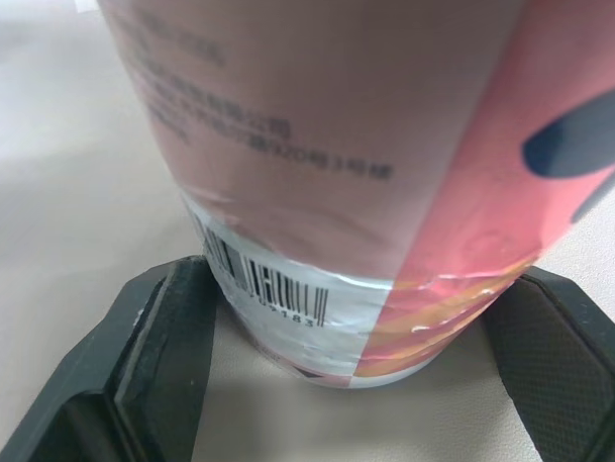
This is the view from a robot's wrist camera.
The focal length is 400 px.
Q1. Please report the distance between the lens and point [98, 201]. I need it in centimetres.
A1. The camera is 11.4 cm from point [98, 201].

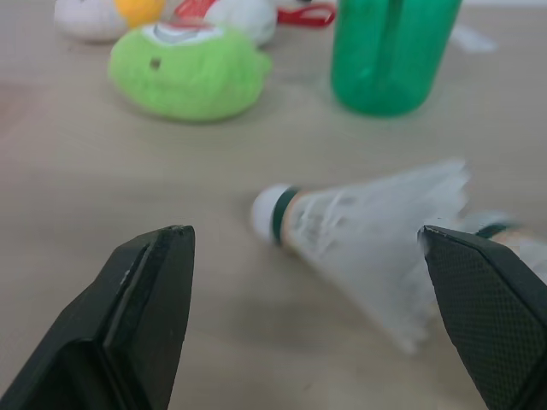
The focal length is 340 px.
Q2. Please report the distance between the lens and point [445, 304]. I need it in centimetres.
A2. The camera is 8.7 cm from point [445, 304].

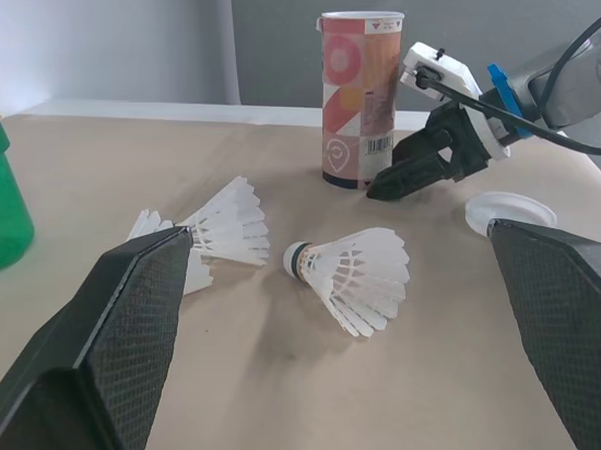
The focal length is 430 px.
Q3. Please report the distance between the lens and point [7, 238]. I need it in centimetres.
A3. The camera is 32.0 cm from point [7, 238].

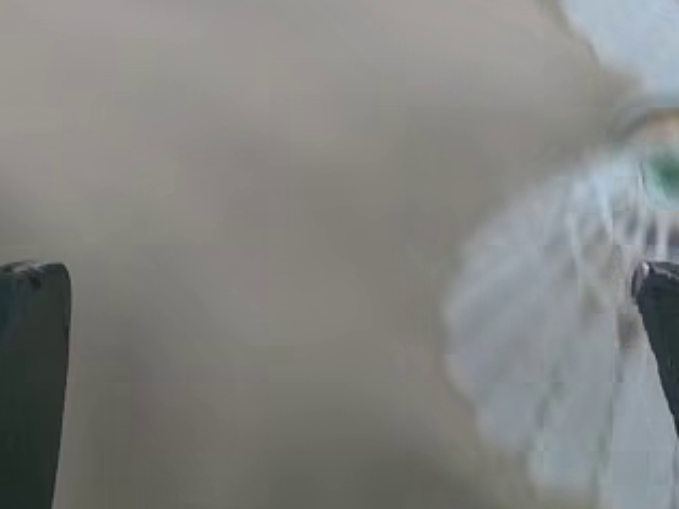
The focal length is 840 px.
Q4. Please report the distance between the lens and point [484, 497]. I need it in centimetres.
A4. The camera is 13.5 cm from point [484, 497].

